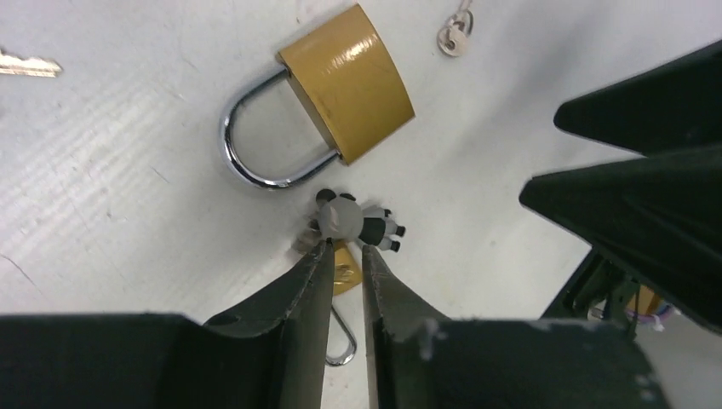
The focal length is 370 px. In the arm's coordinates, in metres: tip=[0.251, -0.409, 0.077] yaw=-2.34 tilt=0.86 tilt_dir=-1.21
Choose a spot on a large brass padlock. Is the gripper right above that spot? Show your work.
Large brass padlock: at (337, 67)
Going straight down, the gripper lands at: (301, 225)
Error right in the picture ~ 0.013 m
Error up in the picture ~ 0.082 m
Picture right, in the arm's axes = (cos(yaw), sin(yaw)) = (cos(-2.34), sin(-2.34)) = (-0.696, -0.718)
Picture up, in the arm's axes = (-sin(yaw), cos(yaw)) = (0.718, -0.696)
Move = error right * picture right + error up * picture up = 0.013 * (-0.696, -0.718) + 0.082 * (0.718, -0.696) = (0.050, -0.066) m
Goal = tip + move = (0.251, -0.409) + (0.050, -0.066) = (0.301, -0.475) m
Distance to move = sqrt(0.050**2 + (-0.066)**2) = 0.083 m
Lined up (within 0.02 m)? 0.083 >= 0.02, so no
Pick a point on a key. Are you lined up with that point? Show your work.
Key: at (36, 67)
Going straight down, the gripper lands at: (301, 225)
Error right in the picture ~ -0.109 m
Error up in the picture ~ 0.072 m
Picture right, in the arm's axes = (cos(yaw), sin(yaw)) = (cos(-2.34), sin(-2.34)) = (-0.696, -0.718)
Picture up, in the arm's axes = (-sin(yaw), cos(yaw)) = (0.718, -0.696)
Move = error right * picture right + error up * picture up = -0.109 * (-0.696, -0.718) + 0.072 * (0.718, -0.696) = (0.128, 0.028) m
Goal = tip + move = (0.251, -0.409) + (0.128, 0.028) = (0.379, -0.381) m
Distance to move = sqrt(0.128**2 + 0.028**2) = 0.131 m
Lined up (within 0.02 m)? 0.131 >= 0.02, so no
